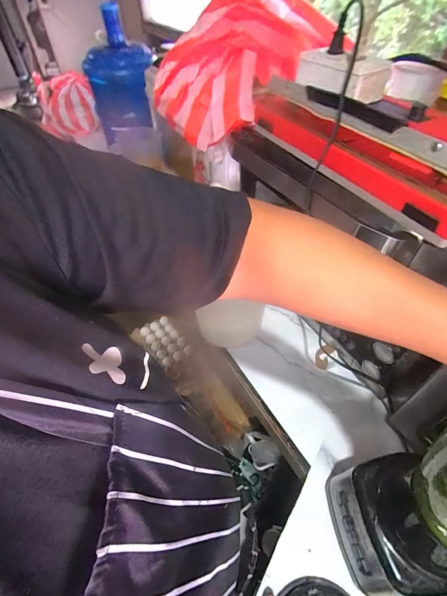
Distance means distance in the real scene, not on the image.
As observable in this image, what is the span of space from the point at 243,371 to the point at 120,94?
1.018 meters

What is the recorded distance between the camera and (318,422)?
0.575 meters

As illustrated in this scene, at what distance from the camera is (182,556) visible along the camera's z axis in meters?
0.194

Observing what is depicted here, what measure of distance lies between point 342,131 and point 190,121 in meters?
0.414

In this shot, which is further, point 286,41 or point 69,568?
point 286,41

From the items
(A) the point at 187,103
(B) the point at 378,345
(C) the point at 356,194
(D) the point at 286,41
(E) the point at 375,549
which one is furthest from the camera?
(A) the point at 187,103

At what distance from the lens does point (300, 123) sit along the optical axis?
51.0 centimetres

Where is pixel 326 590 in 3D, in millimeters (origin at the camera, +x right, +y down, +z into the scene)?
(149, 423, 406)

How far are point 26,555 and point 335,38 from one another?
0.729 metres

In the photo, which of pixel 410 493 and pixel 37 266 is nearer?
pixel 37 266

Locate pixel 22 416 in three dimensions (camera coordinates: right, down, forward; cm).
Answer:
(-9.8, 5.9, 14.9)

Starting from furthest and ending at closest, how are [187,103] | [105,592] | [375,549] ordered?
[187,103] → [375,549] → [105,592]

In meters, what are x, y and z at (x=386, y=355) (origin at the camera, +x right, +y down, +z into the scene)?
(0.284, 0.101, 0.511)

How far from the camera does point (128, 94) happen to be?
1056 millimetres

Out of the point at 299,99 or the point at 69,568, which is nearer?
the point at 69,568

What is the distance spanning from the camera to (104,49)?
103.9 cm

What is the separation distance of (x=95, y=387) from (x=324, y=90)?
1.707 ft

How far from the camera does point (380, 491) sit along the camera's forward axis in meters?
0.392

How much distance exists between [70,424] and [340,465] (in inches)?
20.43

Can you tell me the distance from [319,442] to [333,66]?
627 millimetres

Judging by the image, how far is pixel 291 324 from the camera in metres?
0.743

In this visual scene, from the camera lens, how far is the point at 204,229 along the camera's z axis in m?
0.215

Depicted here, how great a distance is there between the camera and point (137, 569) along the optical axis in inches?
6.17
